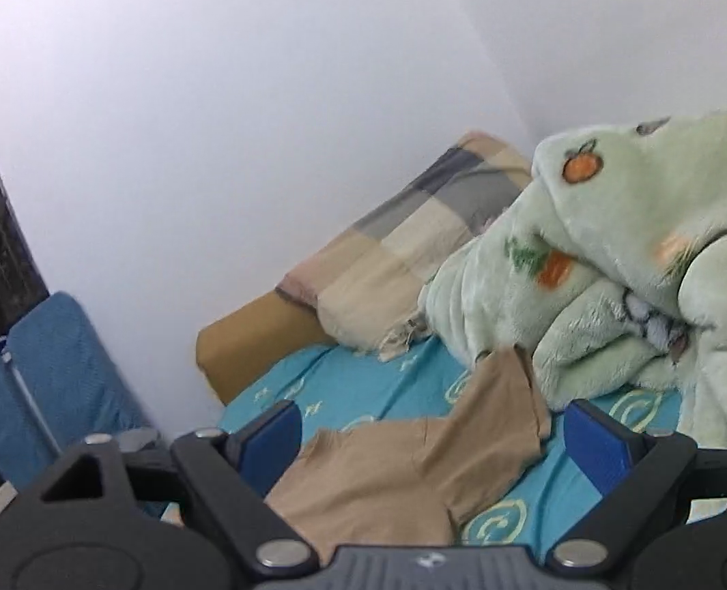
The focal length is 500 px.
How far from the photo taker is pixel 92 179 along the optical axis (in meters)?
1.37

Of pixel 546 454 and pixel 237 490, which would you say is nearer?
pixel 237 490

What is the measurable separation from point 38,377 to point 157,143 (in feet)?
2.79

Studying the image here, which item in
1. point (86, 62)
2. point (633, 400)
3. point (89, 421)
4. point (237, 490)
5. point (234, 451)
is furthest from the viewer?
point (89, 421)

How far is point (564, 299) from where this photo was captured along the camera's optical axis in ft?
1.67

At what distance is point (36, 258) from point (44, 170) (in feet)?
0.92

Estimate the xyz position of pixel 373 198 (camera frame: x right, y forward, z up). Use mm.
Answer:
(24, 1382, 264)

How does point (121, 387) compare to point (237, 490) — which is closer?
point (237, 490)

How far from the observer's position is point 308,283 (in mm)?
1186

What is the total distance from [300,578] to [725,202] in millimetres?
427

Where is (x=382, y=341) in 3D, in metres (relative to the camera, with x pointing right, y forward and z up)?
(0.039, 1.039, -0.095)

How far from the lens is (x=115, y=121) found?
52.54 inches

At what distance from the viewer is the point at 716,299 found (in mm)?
290

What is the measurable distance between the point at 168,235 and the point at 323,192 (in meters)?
0.47

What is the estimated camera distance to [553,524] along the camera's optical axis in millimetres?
399

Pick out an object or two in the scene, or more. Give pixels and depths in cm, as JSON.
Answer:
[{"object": "blue chair", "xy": [50, 383], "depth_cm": 141.6}, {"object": "checked pillow", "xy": [413, 231], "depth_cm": 115.3}]

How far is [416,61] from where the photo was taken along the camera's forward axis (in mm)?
1316

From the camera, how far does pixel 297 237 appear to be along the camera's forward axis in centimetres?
140.0
